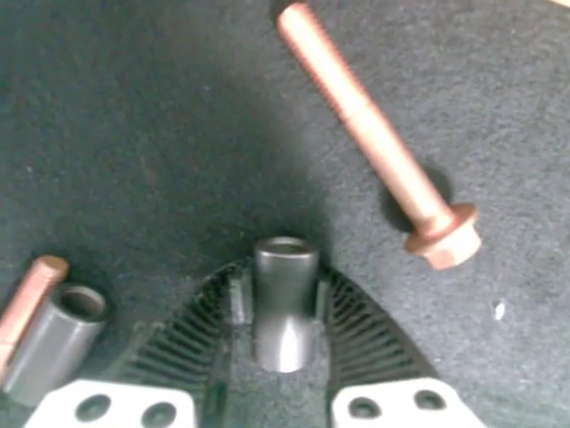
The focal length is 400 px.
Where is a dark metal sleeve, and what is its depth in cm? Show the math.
Location: (286, 308)
Edge pixels: (254, 304), (314, 304)
Size in the image = 314 - 254 = 60 px
Real size ≈ 1.7 cm
Depth = focal length * real size / size in the image = 400 * 1.7 / 60 = 11.3 cm
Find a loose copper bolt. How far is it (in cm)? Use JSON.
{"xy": [370, 134], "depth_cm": 10.6}
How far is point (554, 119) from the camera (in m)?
0.109
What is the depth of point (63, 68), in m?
0.113
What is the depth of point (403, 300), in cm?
12.7
